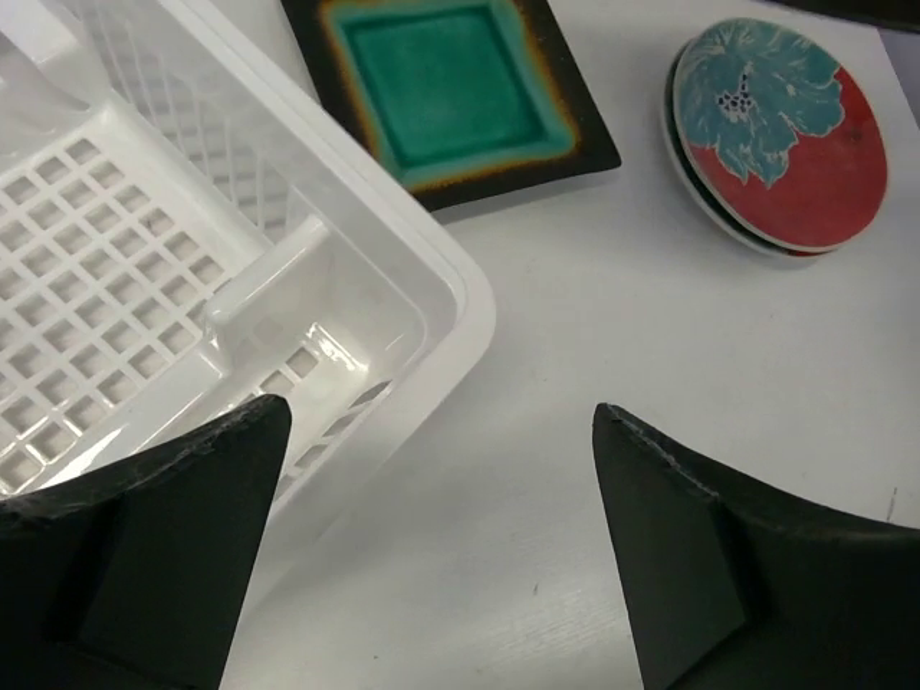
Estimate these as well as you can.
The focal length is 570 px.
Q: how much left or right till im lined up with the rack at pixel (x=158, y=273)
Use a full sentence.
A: Laterally, the rack at pixel (x=158, y=273) lies away from the gripper tips by 17.0 cm left.
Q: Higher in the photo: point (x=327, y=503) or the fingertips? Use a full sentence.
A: In the photo, the fingertips appear higher than point (x=327, y=503).
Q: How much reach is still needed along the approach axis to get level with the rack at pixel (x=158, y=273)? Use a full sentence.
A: The along-axis distance from the fingertips to the rack at pixel (x=158, y=273) works out to 15.8 cm.
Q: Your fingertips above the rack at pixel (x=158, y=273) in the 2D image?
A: No.
